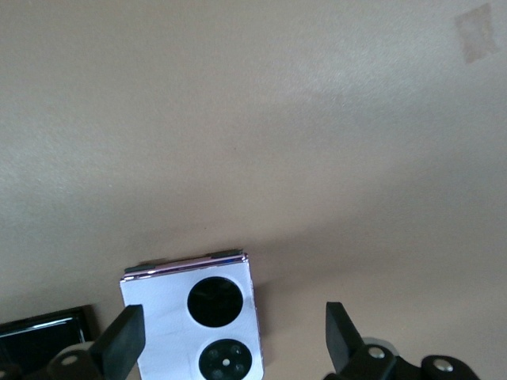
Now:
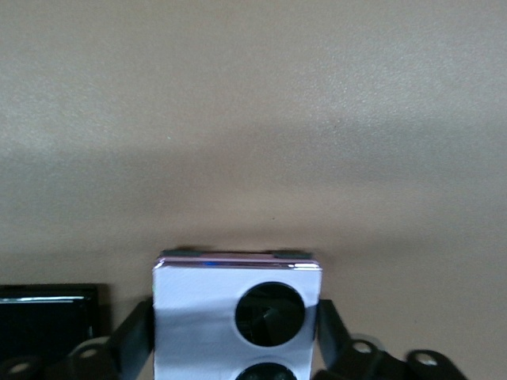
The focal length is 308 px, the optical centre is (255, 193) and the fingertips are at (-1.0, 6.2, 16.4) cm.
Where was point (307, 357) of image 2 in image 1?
[253, 330]
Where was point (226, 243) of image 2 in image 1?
[175, 253]
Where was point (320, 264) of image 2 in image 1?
[249, 257]
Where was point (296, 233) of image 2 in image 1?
[227, 236]
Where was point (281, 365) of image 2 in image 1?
[233, 339]
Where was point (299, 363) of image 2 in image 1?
[247, 336]
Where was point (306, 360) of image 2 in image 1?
[252, 332]
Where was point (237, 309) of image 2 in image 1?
[188, 302]
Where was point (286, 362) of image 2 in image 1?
[237, 337]
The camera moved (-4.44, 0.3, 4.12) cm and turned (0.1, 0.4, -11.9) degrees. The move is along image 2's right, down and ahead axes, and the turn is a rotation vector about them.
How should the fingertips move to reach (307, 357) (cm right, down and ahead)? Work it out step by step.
Same point in image 1: (253, 330)
Lens distortion: small
With the camera's turn undone = (253, 330) rotated by (-0.1, -0.4, 11.9) degrees = (223, 327)
Disparity in x = 223 - 307 = -84 px
Pixels from centre = 223 - 255 = -32 px
Depth = (focal length · move right - pixels from centre · move ahead) / disparity = (308 · (-4.44) - (-32) · 4.12) / (-84) = (-1367.52 - (-131.84)) / (-84) = -1235.68 / (-84) = 14.7 cm
Right of the camera = (x - centre x) · depth / focal length = (307 - 255) · 14.7 / 308 = 2.5 cm
Down from the camera = (y - centre y) · depth / focal length = (357 - 193) · 14.7 / 308 = 7.8 cm
From the fingertips = (right, down, depth) - fingertips = (2.5, 7.8, 14.7) - (-1.0, 6.2, 16.4) = (3.5, 1.6, -1.7) cm
Would closing now pinch that exact spot? maybe
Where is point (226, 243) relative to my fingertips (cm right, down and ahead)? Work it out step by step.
Same point in image 1: (175, 253)
Lens distortion: small
With the camera's turn undone = (175, 253) rotated by (-0.1, -0.4, 11.9) degrees = (162, 236)
Disparity in x = 162 - 226 = -64 px
Pixels from centre = 162 - 255 = -93 px
Depth = (focal length · move right - pixels from centre · move ahead) / disparity = (308 · (-4.44) - (-93) · 4.12) / (-64) = (-1367.52 - (-383.16)) / (-64) = -984.36 / (-64) = 15.4 cm
Right of the camera = (x - centre x) · depth / focal length = (226 - 255) · 15.4 / 308 = -1.5 cm
Down from the camera = (y - centre y) · depth / focal length = (243 - 193) · 15.4 / 308 = 2.5 cm
From the fingertips = (right, down, depth) - fingertips = (-1.5, 2.5, 15.4) - (-1.0, 6.2, 16.4) = (-0.5, -3.7, -1.0) cm
Would closing now pinch that exact spot? no
